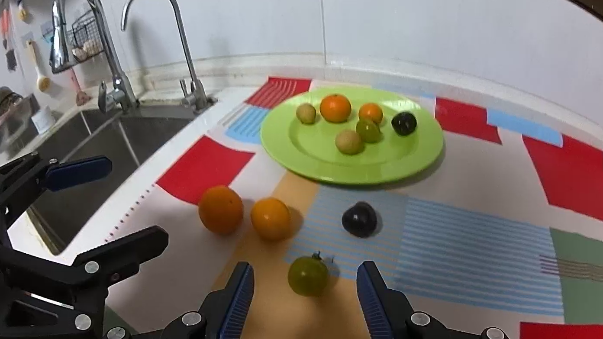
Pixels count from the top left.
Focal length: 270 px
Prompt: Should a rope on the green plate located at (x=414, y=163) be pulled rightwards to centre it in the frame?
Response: no

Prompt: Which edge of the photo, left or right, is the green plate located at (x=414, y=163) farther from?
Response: left

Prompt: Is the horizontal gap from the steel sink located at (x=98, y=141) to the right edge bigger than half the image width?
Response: yes

